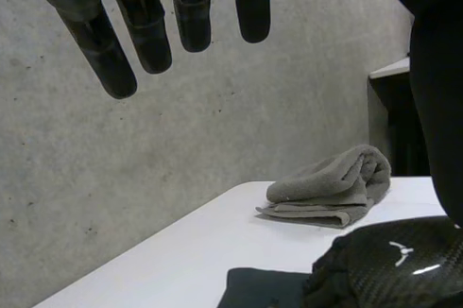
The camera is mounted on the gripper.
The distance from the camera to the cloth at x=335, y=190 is 25.6 in.
